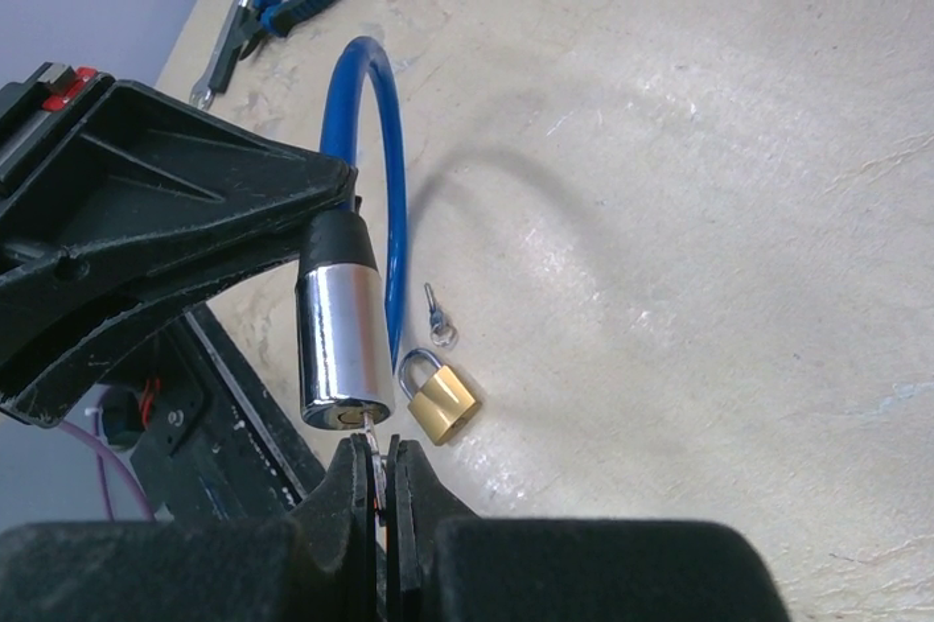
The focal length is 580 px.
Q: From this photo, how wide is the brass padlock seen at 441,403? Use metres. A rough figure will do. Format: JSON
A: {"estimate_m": 0.04}
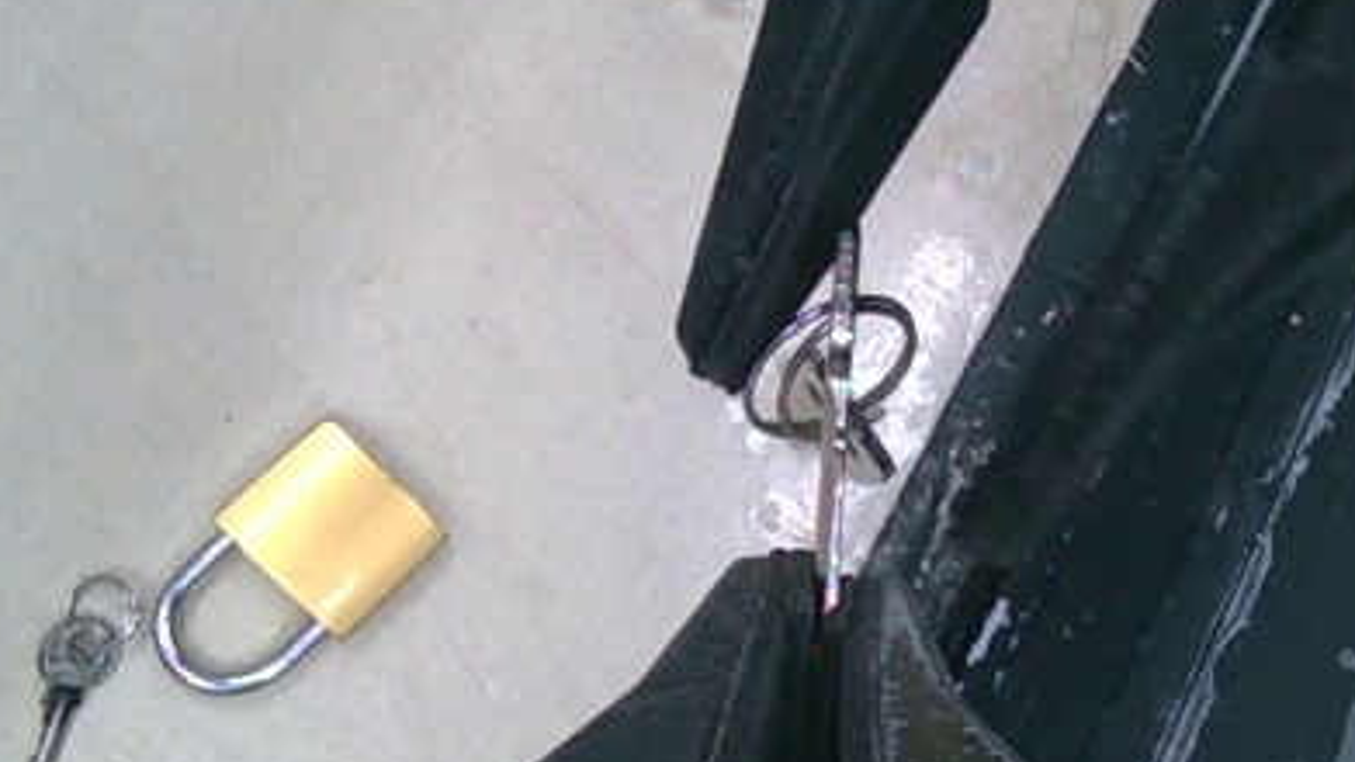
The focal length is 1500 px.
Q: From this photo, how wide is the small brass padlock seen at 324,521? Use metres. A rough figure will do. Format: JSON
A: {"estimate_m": 0.04}
